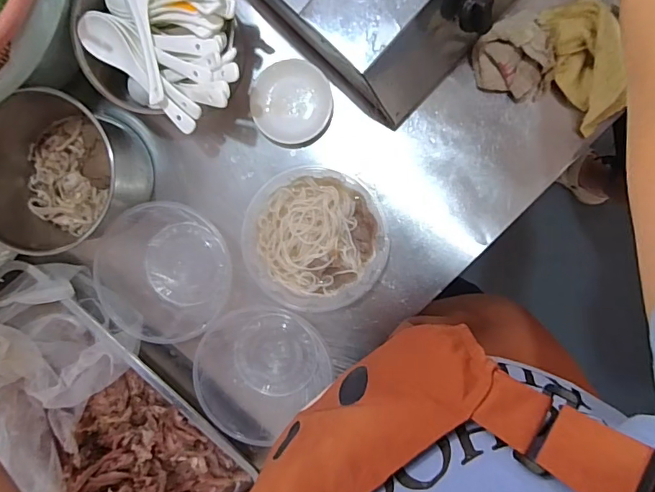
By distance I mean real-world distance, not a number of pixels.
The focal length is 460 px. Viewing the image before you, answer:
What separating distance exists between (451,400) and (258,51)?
1.538 ft

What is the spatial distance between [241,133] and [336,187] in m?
0.150

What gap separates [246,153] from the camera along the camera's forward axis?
57.8 centimetres

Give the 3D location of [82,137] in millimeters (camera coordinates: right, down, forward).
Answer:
(-314, -139, 578)

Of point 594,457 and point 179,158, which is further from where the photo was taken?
point 179,158

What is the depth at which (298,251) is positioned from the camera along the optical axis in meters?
0.534

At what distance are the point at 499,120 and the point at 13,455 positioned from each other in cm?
73.0

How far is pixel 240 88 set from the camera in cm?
57.5

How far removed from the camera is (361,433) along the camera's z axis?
29.3 centimetres

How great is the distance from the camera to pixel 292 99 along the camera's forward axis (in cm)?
55.3

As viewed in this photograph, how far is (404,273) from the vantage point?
1.894 ft

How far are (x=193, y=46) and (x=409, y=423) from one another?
0.406 m

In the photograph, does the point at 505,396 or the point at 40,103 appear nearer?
the point at 505,396

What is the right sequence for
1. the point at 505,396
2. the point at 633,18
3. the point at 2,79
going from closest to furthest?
1. the point at 505,396
2. the point at 633,18
3. the point at 2,79

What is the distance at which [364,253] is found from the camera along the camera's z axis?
528mm

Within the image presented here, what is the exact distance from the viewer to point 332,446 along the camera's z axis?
0.302 meters

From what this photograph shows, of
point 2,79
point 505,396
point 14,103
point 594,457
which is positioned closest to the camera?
point 594,457

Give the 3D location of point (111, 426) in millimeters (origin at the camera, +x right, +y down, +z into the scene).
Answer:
(-283, 237, 599)

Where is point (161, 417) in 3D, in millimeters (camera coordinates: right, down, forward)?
(-219, 226, 604)

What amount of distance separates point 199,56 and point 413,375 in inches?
14.60

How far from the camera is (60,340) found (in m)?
0.585

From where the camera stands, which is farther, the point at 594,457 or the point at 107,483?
the point at 107,483

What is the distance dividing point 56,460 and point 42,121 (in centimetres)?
43.3
